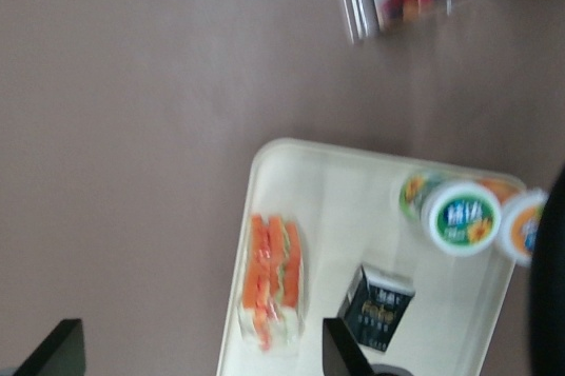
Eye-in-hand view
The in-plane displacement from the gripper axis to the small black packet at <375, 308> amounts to 0.15 metres right and 0.10 metres down.
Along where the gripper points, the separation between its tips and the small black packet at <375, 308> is 0.22 metres.
